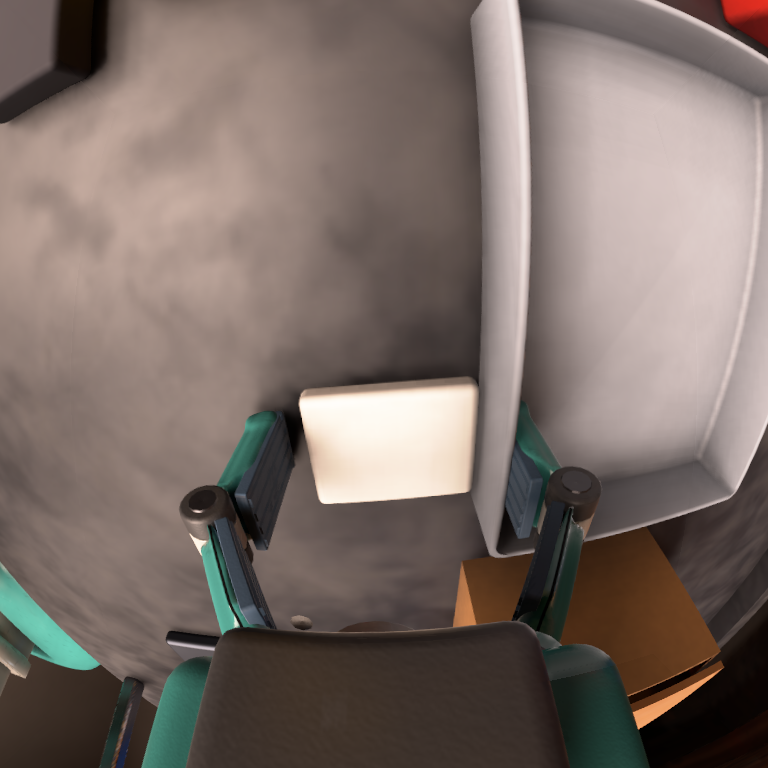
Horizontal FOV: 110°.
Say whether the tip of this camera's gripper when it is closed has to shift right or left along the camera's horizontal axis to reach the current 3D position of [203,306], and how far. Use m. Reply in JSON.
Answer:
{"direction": "left", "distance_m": 0.061}

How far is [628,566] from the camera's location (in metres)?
0.162

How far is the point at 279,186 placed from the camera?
104 mm

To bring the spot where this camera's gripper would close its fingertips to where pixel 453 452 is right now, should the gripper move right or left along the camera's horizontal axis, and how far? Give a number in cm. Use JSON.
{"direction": "right", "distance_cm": 2.3}

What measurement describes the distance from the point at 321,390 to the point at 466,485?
65 millimetres

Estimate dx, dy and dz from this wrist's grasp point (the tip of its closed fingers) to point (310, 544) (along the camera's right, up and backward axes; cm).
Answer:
(-3.5, -5.3, -3.8)

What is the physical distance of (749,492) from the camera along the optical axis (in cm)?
18.7

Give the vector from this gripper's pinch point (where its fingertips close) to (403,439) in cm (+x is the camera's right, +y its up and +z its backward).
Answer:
(0.5, 0.3, 0.0)

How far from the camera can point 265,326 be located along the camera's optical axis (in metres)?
0.124

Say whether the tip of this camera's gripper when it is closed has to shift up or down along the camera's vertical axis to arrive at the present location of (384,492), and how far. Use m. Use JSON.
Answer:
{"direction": "down", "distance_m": 0.019}

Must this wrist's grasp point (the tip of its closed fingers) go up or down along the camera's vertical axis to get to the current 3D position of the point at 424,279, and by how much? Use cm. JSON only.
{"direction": "up", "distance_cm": 5.4}

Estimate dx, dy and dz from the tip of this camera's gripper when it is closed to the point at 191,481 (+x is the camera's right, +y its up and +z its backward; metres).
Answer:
(-0.084, -0.020, -0.019)

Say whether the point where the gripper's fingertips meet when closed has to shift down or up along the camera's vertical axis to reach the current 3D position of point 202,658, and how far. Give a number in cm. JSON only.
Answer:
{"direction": "down", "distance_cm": 2.1}

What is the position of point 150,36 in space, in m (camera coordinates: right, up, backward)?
(-0.074, 0.110, -0.076)

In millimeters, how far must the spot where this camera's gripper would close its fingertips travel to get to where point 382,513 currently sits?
45

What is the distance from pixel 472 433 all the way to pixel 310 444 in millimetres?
56

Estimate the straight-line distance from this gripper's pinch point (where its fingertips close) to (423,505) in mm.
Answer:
44

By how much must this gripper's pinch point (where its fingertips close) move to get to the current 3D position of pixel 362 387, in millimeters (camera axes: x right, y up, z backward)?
(-8, 21, 4)

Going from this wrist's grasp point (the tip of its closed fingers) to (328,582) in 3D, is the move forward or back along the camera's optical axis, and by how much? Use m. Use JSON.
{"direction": "forward", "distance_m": 0.053}

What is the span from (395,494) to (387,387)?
4.4cm
